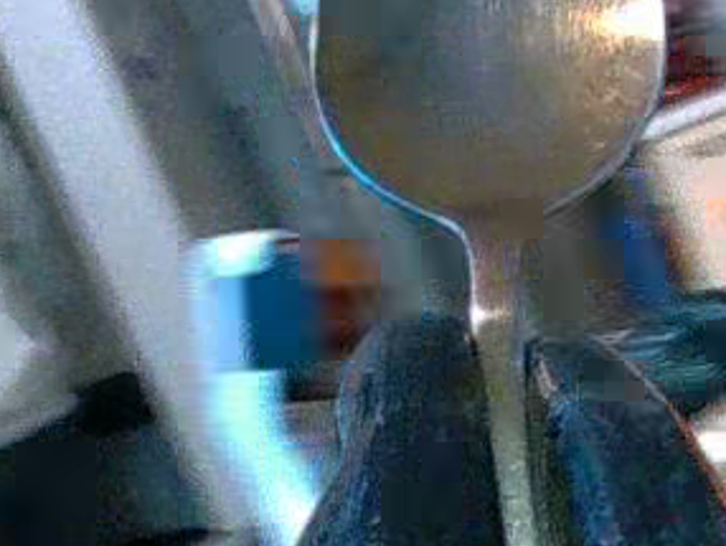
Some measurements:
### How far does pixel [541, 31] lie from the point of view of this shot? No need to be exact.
12 centimeters

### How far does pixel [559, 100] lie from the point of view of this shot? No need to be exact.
12 centimeters

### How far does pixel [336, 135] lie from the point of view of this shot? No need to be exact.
13 centimeters

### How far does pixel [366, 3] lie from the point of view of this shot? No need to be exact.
13 centimeters

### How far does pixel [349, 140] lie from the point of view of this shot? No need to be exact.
13 centimeters

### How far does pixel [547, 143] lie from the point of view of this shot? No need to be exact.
12 centimeters

